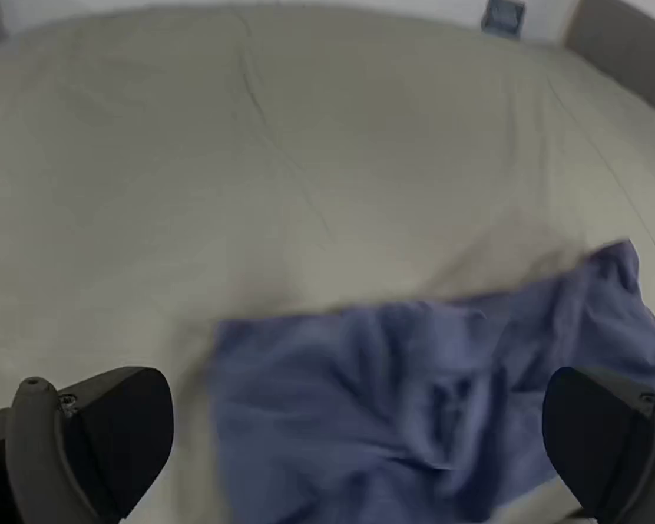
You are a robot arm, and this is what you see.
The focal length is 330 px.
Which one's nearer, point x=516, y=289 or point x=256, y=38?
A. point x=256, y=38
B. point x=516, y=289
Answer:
B. point x=516, y=289
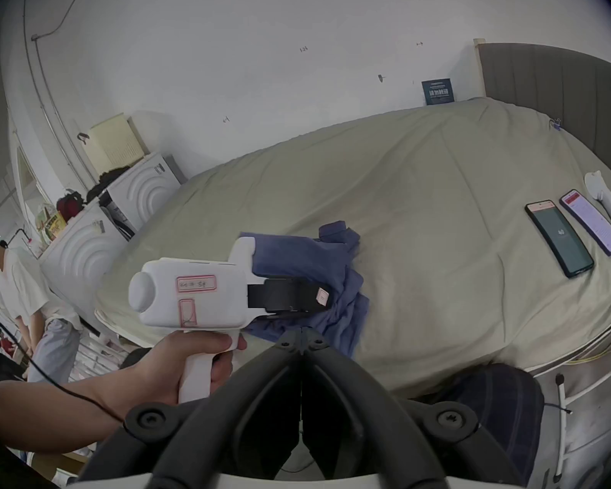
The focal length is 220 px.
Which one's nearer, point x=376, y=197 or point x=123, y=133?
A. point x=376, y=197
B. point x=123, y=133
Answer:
A. point x=376, y=197
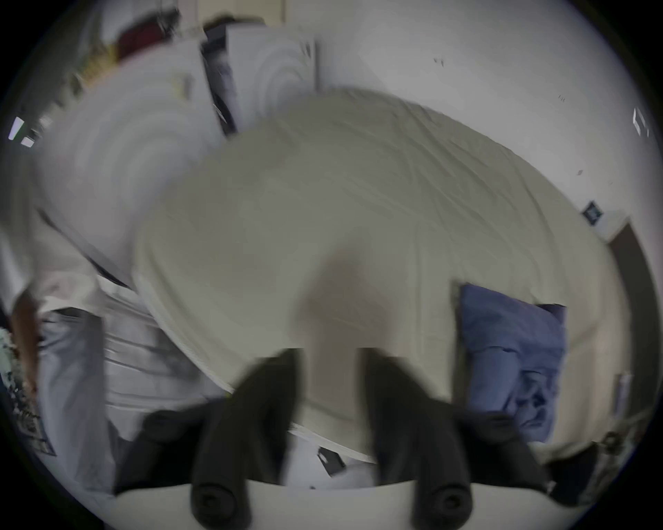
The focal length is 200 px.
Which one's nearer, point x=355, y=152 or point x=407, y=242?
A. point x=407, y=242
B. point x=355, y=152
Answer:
A. point x=407, y=242
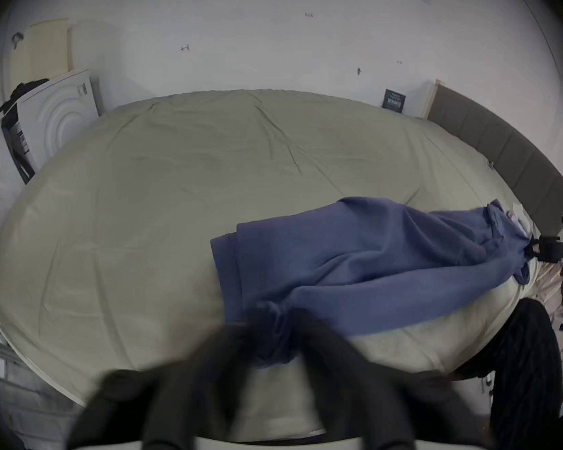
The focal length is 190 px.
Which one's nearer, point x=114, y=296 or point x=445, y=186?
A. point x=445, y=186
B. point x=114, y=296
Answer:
B. point x=114, y=296
